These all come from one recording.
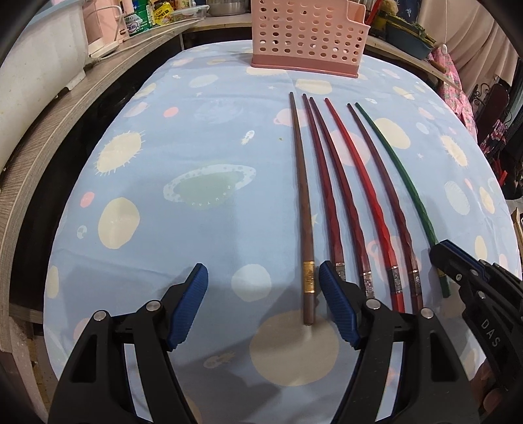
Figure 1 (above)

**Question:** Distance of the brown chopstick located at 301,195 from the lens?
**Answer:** 0.145 m

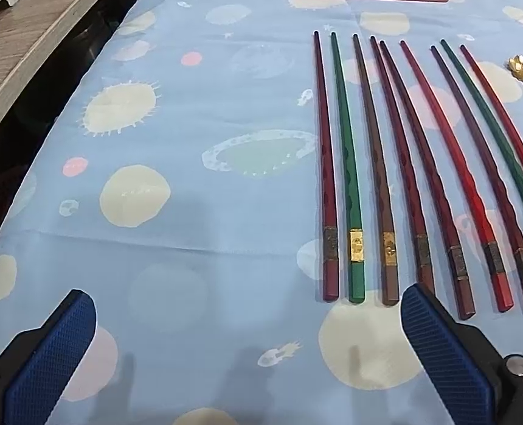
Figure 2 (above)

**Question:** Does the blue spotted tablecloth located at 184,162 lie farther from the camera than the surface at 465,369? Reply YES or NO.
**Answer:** YES

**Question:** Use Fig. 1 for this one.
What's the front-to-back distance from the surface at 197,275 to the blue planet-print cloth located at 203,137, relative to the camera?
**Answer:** 0.077 m

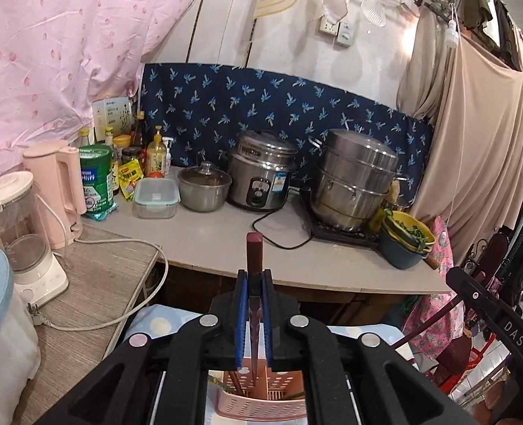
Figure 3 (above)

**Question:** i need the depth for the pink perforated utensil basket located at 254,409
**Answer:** 0.239 m

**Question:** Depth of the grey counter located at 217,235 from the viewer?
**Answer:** 0.670 m

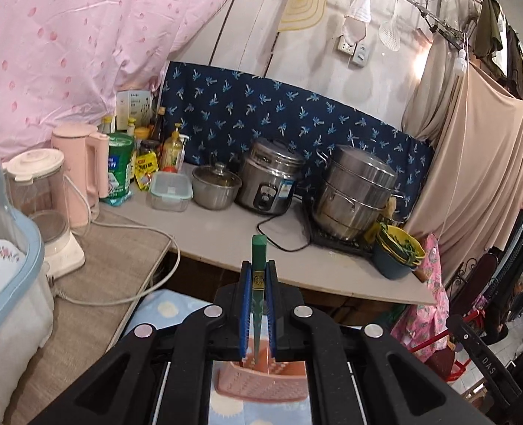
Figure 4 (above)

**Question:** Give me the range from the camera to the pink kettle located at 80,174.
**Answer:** 0.401 m

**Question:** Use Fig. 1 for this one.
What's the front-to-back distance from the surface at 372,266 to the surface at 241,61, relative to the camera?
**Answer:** 0.154 m

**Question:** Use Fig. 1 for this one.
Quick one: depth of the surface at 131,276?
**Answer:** 0.116 m

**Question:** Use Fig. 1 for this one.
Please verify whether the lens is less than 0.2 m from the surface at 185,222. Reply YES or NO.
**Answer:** YES

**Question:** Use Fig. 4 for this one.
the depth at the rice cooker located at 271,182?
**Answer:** 0.819 m

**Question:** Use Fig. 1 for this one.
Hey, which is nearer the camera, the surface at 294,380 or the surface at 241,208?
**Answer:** the surface at 294,380

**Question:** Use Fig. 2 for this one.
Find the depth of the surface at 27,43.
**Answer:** 0.235 m

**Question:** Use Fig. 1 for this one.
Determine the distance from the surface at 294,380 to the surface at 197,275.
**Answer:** 0.088 m

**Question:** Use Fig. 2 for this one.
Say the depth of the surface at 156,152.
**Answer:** 0.243 m

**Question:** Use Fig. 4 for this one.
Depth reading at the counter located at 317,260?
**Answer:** 0.753 m

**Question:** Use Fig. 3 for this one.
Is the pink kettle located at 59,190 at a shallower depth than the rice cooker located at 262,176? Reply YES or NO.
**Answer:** YES

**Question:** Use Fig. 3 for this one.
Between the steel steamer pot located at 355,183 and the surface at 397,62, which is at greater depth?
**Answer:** the surface at 397,62

